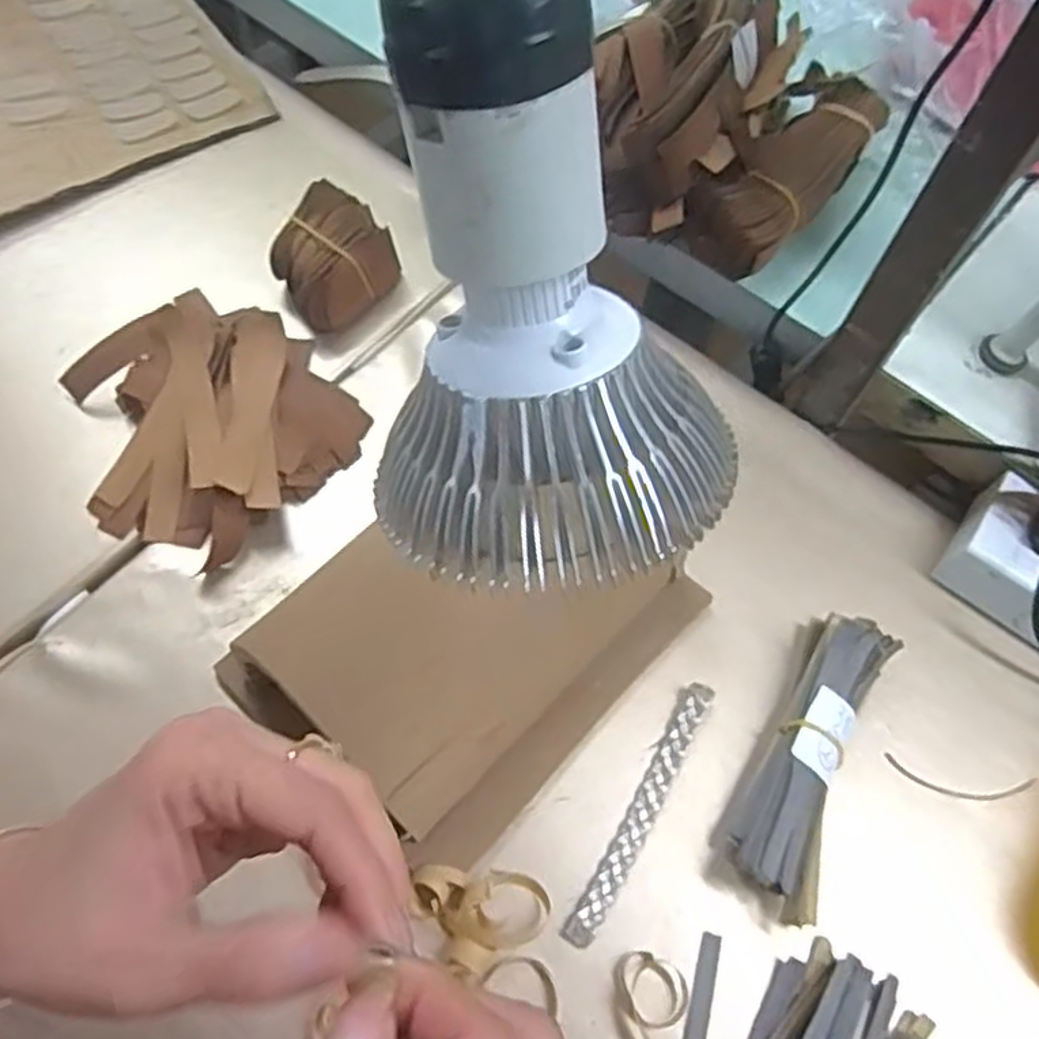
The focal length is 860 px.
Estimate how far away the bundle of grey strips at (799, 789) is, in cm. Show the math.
Endpoints: (873, 622), (781, 920)
Real size ≈ 15.3 cm
Size in pixels = √((873 − 781)² + (920 − 622)²) = 312 px
Distance = focal length × real size / size in pixels = 860 × 15.3 / 312 = 42.2 cm
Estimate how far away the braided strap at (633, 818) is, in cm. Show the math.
Endpoints: (703, 685), (574, 945)
Real size ≈ 14.1 cm
Size in pixels = √((703 − 574)² + (945 − 685)²) = 290 px
Distance = focal length × real size / size in pixels = 860 × 14.1 / 290 = 41.8 cm
